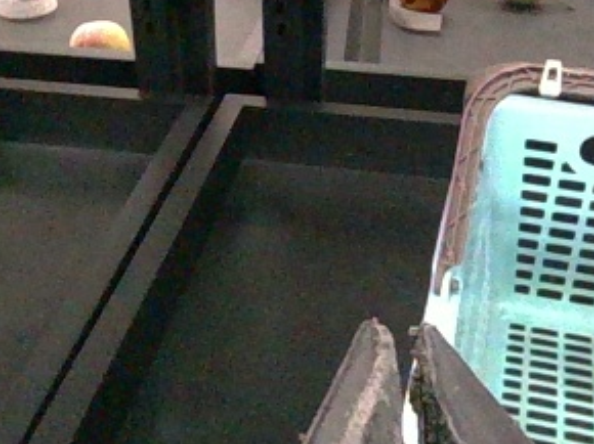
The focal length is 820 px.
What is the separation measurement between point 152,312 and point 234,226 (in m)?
0.185

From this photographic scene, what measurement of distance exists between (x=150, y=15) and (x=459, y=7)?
0.645 m

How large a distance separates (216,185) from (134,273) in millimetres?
179

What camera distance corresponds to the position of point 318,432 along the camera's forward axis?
0.254ft

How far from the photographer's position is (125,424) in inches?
24.21

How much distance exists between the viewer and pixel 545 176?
643 mm

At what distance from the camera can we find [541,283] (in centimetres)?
69.6

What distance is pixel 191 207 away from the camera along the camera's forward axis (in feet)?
2.482

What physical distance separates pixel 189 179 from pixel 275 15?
214 mm

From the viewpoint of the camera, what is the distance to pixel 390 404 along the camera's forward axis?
0.083 metres

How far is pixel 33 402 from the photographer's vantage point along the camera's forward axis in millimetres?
561

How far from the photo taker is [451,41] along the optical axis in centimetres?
121.1

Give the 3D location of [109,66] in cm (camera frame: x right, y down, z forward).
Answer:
(-22.7, -18.9, 98.9)

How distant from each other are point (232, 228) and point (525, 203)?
300mm

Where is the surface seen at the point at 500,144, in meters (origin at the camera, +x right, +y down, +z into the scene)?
(0.160, -0.061, 0.636)

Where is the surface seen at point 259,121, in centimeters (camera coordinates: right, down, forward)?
(-4.2, -11.3, 91.4)

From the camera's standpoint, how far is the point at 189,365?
66.7cm
